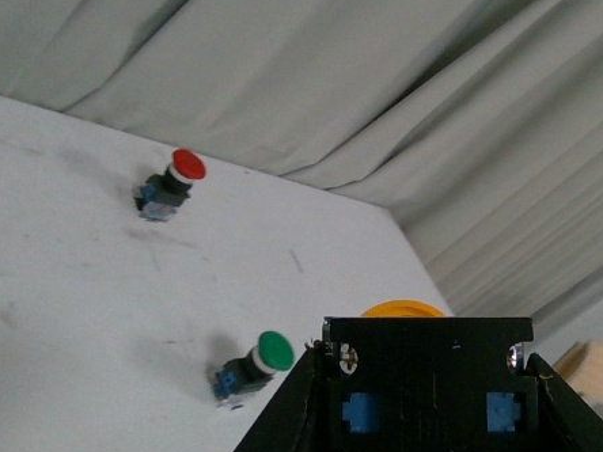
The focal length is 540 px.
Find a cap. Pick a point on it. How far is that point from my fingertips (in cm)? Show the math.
Where the fingertips would meet: at (414, 351), depth ~ 10.2 cm
Cap: at (275, 348), depth ~ 45.3 cm
Forward = object depth - fingertip depth = 45.3 - 10.2 = 35.1 cm
Right of the fingertips ~ -8.6 cm
Down from the fingertips ~ 7.1 cm
Distance = sqrt(forward**2 + right**2 + down**2) = sqrt(35.1**2 + (-8.6)**2 + 7.1**2) = 36.8 cm
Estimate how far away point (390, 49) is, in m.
0.658
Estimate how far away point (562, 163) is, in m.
1.076
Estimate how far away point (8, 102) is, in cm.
50.2
